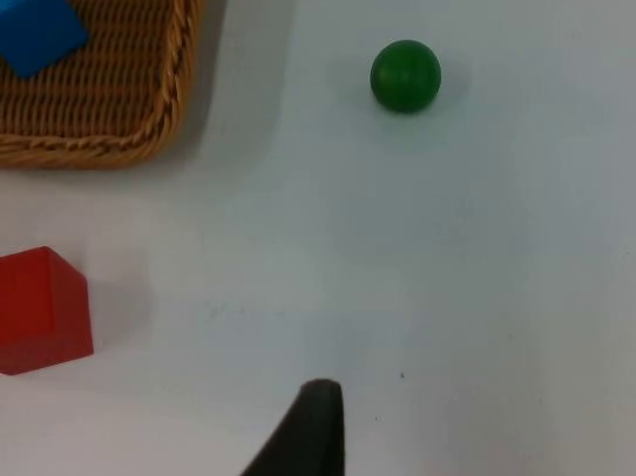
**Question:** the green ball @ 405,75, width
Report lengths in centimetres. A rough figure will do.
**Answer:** 4

